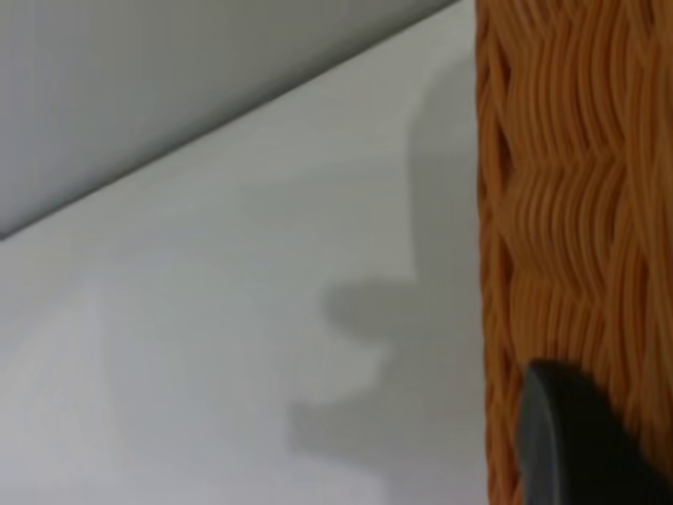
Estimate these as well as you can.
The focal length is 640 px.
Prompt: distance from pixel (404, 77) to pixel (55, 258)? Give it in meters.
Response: About 0.240 m

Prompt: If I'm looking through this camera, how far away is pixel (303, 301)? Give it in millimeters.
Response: About 374 mm

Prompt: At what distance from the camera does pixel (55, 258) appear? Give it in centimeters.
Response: About 39.8 cm

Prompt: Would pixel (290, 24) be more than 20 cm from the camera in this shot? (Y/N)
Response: Y

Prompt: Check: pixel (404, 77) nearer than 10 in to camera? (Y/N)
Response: N

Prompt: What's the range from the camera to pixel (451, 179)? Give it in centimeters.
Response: About 37.4 cm

